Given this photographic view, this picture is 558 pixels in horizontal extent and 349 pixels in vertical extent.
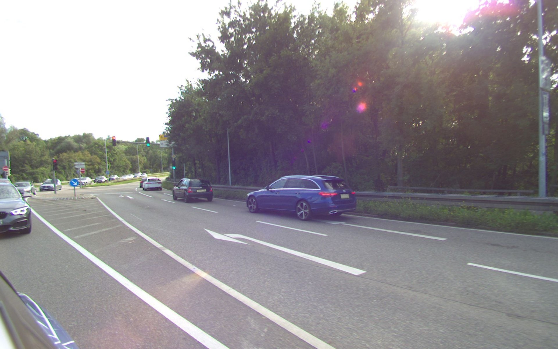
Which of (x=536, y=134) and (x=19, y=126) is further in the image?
(x=19, y=126)

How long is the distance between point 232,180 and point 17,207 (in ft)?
65.3

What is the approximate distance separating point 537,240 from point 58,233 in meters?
11.7

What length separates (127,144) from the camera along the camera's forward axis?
3474cm

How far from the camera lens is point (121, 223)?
32.0 feet

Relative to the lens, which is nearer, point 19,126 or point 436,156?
point 436,156

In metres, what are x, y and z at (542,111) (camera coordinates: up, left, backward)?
(1.87, -8.29, -8.97)

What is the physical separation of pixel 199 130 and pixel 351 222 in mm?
22110

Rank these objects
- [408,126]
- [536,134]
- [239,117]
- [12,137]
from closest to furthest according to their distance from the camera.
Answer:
1. [536,134]
2. [408,126]
3. [239,117]
4. [12,137]

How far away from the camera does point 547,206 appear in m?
7.05

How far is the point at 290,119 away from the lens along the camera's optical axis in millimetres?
16036

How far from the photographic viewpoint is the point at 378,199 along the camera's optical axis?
10.4m

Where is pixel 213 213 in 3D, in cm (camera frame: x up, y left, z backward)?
(-159, 252, -1198)

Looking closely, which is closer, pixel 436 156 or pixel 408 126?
pixel 408 126

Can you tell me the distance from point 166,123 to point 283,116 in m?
19.0

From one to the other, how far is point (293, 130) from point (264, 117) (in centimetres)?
370

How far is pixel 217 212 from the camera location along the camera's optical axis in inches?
483

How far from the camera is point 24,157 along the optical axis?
230ft

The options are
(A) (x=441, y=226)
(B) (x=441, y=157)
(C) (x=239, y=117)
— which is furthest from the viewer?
(C) (x=239, y=117)

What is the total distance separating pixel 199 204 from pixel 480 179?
568 inches

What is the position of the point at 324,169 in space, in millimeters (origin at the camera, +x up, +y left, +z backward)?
(294, -3386, -19663)

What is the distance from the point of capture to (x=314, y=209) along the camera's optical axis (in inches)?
355

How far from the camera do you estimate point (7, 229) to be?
8631 mm
